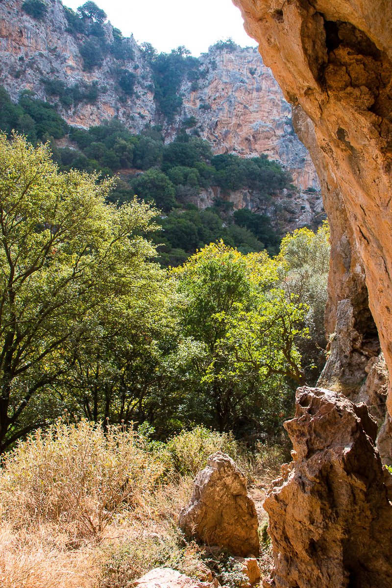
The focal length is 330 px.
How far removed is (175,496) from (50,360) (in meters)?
6.30

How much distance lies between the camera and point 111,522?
4672mm

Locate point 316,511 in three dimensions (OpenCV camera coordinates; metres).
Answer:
(0.99, 1.77, 2.72)

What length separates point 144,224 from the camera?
1183 cm

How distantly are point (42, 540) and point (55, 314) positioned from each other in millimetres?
6551

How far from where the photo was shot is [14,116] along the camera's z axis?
42562mm

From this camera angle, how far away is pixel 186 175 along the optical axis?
163 feet

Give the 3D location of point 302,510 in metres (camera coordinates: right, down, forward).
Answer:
(0.89, 1.81, 2.79)

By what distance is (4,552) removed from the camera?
306 centimetres

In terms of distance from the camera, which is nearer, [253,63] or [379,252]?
[379,252]

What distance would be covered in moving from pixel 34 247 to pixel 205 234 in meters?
28.4

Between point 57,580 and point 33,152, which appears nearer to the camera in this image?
point 57,580

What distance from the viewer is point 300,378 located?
28.3ft

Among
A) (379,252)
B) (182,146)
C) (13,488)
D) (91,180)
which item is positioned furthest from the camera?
(182,146)

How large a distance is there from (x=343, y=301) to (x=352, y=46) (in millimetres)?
6442

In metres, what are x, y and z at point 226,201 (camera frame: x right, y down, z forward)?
(4.73, -14.36, 51.59)

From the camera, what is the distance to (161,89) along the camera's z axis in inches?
2562

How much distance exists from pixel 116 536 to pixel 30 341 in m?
6.70

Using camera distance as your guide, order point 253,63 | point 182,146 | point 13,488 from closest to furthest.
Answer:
point 13,488 → point 182,146 → point 253,63

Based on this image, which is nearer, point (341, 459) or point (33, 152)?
point (341, 459)

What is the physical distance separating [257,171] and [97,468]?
177 feet

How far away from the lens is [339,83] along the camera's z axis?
3.00 metres

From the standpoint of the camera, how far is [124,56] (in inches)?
2472
